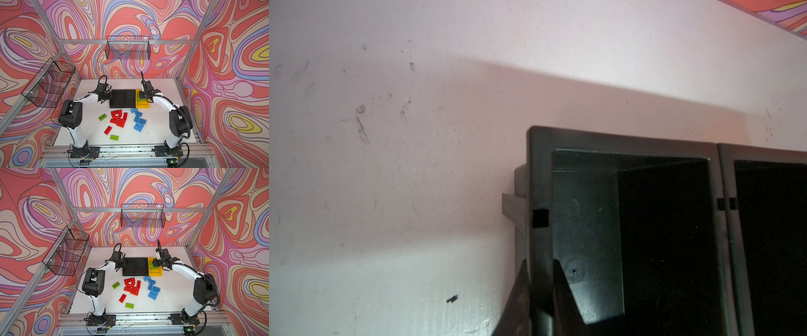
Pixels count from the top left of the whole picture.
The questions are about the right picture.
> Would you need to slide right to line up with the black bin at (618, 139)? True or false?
True
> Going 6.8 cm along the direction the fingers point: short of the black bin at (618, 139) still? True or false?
False
